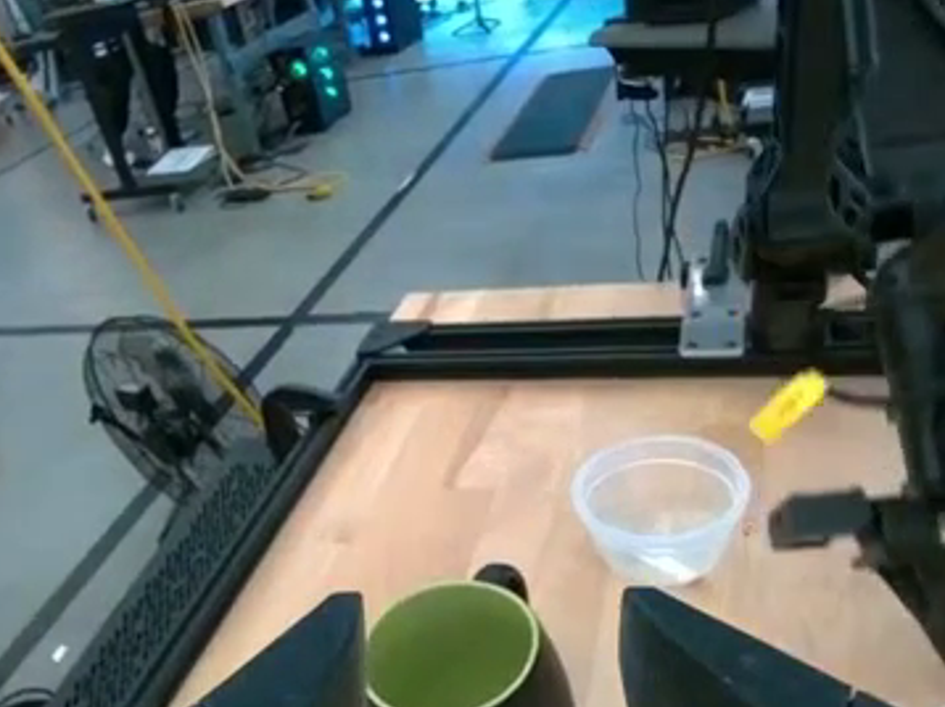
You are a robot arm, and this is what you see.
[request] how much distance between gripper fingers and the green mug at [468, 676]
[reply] 31.9 centimeters.
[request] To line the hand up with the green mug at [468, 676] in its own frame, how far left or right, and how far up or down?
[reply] 1.8 centimeters to the right, 18.2 centimeters down.
